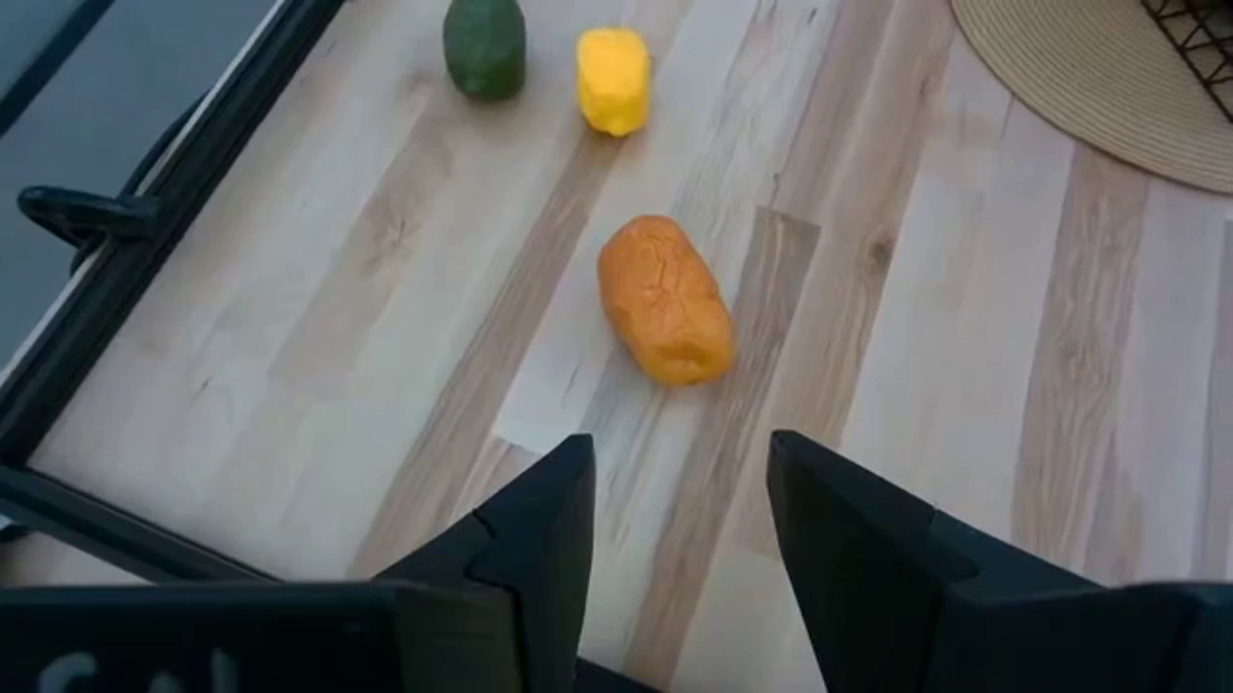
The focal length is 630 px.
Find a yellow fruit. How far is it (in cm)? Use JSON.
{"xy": [613, 58], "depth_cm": 36.0}
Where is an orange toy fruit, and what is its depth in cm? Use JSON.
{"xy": [665, 310], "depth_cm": 30.1}
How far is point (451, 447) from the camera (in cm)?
33.5
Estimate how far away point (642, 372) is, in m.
0.346
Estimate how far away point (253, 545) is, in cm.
32.1
